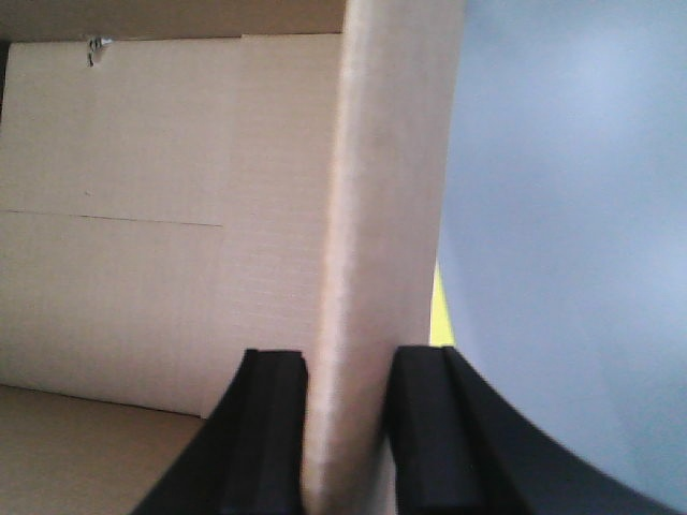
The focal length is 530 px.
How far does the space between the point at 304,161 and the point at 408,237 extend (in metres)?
0.23

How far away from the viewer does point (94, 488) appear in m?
0.26

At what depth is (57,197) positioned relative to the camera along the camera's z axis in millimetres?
381

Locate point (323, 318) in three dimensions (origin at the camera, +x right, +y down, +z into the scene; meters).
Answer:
(-0.003, 0.014, 0.091)

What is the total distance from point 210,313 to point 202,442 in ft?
0.83

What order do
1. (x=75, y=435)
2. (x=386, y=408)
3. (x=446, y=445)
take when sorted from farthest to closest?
(x=75, y=435)
(x=386, y=408)
(x=446, y=445)

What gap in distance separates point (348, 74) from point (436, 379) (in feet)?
0.19

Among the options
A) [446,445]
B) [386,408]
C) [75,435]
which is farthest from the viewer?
[75,435]

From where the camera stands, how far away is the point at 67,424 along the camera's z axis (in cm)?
33.3

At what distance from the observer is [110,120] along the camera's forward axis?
0.38 metres

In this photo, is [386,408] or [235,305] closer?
[386,408]

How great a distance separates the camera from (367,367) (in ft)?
0.31

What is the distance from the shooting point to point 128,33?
37.5cm

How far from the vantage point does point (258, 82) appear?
1.129 feet

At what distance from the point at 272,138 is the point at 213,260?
0.09m

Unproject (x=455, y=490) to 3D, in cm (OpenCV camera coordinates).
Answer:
(1.5, 3.4, 7.2)

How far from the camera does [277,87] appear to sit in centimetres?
34.2

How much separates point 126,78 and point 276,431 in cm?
35.0

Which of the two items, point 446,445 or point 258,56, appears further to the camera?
point 258,56

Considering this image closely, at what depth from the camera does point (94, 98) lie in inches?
14.93

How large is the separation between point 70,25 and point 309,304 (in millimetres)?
255

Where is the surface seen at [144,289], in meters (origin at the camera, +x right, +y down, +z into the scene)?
(-0.125, 0.031, 0.337)

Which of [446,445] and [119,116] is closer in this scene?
[446,445]
